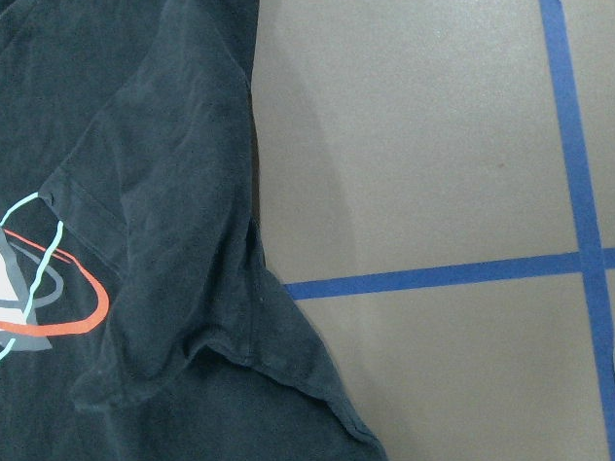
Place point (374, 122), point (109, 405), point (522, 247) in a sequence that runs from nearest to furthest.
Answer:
point (109, 405) → point (522, 247) → point (374, 122)

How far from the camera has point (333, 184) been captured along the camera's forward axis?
0.247m

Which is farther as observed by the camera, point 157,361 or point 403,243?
point 403,243

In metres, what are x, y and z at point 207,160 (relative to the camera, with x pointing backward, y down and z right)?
(-0.235, -0.036, -0.052)

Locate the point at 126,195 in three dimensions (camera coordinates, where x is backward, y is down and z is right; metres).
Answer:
(-0.274, -0.022, -0.110)

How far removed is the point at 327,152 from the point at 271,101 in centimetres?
4.5

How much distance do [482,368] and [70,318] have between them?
0.812ft

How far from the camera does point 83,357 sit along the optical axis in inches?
11.18

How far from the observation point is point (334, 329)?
0.245 meters

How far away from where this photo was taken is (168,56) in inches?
10.51

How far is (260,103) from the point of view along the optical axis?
0.855ft

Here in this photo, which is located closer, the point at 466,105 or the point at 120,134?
the point at 466,105

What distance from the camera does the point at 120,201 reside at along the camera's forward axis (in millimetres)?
278

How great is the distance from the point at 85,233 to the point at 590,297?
0.287 metres

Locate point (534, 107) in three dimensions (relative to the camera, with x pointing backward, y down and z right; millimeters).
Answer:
(-223, -61, 113)

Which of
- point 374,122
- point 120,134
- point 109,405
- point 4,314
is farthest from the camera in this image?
point 4,314

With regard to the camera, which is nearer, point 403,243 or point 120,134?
point 403,243

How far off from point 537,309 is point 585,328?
0.073 ft

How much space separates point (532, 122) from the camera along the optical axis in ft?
0.732

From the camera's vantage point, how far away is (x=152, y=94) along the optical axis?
0.894 feet

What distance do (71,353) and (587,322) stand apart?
295mm

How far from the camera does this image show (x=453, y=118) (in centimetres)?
23.3

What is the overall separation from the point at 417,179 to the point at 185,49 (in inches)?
5.93
